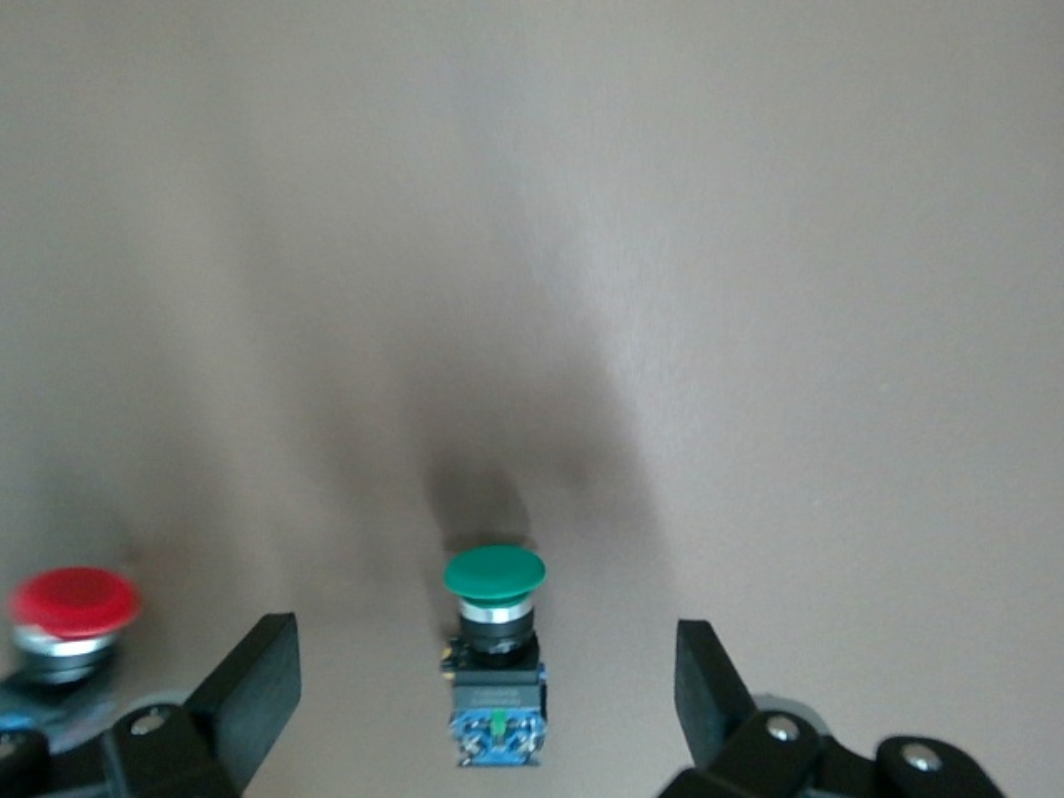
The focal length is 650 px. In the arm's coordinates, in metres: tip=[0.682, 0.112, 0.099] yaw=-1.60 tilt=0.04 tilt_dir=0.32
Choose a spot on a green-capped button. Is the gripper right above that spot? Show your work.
Green-capped button: pixel (489, 574)
Going straight down, the gripper lands at: (511, 529)
Gap right in the picture ≈ -0.008 m
Gap up in the picture ≈ -0.011 m
Picture right, in the arm's axes = (cos(yaw), sin(yaw)) = (cos(-1.60), sin(-1.60)) = (-0.029, -1.000)
Picture up, in the arm's axes = (-sin(yaw), cos(yaw)) = (1.000, -0.029)
Move = gap right * picture right + gap up * picture up = -0.008 * (-0.029, -1.000) + (-0.011) * (1.000, -0.029) = (-0.011, 0.008) m
Goal = tip + move = (0.682, 0.112) + (-0.011, 0.008) = (0.671, 0.120) m
Length of the move = sqrt((-0.011)^2 + 0.008^2) = 0.014 m
Lined up (within 0.02 m)? 0.014 < 0.02, so yes
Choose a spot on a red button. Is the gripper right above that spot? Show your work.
Red button: pixel (75, 602)
Going straight down, the gripper lands at: (511, 529)
Gap right in the picture ≈ -0.163 m
Gap up in the picture ≈ -0.020 m
Picture right, in the arm's axes = (cos(yaw), sin(yaw)) = (cos(-1.60), sin(-1.60)) = (-0.029, -1.000)
Picture up, in the arm's axes = (-sin(yaw), cos(yaw)) = (1.000, -0.029)
Move = gap right * picture right + gap up * picture up = -0.163 * (-0.029, -1.000) + (-0.020) * (1.000, -0.029) = (-0.015, 0.164) m
Goal = tip + move = (0.682, 0.112) + (-0.015, 0.164) = (0.667, 0.276) m
Length of the move = sqrt((-0.015)^2 + 0.164^2) = 0.165 m
Lined up (within 0.02 m)? 0.165 >= 0.02, so no
